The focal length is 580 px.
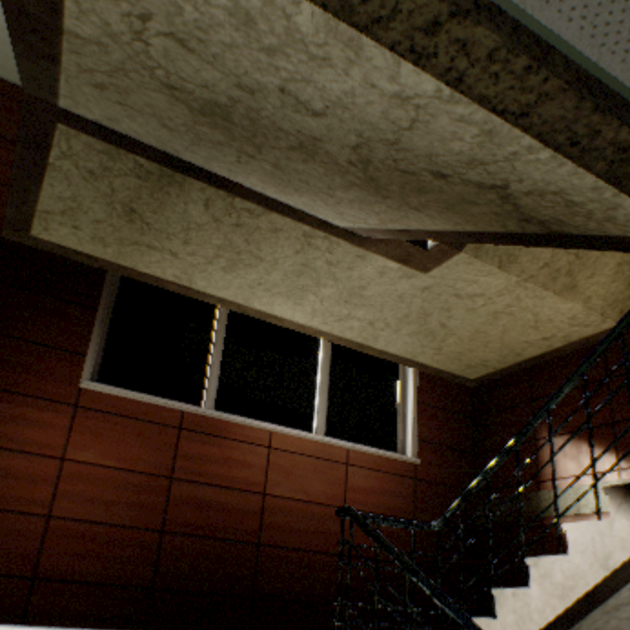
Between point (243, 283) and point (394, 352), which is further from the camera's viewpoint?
point (394, 352)

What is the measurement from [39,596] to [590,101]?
5162mm

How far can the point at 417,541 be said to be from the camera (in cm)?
670

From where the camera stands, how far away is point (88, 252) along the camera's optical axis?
5.69 meters

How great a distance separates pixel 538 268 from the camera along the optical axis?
551 centimetres

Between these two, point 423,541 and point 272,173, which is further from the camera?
point 423,541

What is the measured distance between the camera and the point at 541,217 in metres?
2.65

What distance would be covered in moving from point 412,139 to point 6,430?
4.40 meters

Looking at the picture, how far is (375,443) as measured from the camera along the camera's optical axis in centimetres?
713

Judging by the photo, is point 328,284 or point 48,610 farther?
point 328,284

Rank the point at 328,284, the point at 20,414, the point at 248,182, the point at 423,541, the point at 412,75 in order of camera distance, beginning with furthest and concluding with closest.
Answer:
the point at 423,541
the point at 328,284
the point at 20,414
the point at 248,182
the point at 412,75

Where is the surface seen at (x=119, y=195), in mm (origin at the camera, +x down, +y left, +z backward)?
(-963, 1611, -4868)

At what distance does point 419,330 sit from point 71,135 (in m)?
4.04

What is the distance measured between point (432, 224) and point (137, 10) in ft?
7.03

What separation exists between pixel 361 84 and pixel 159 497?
4566 millimetres

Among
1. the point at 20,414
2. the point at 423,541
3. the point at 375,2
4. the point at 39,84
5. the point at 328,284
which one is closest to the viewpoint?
the point at 375,2

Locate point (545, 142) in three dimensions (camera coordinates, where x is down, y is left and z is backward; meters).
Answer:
(-0.43, -0.58, -1.51)

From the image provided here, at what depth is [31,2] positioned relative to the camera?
2.20 metres

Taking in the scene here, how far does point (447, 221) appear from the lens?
11.0 ft

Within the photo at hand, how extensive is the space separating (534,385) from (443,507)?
1.88 m

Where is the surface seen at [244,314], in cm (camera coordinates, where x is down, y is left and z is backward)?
(1, 80, -661)

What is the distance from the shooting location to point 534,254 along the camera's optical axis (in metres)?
5.41

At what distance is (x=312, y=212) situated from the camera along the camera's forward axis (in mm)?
4681
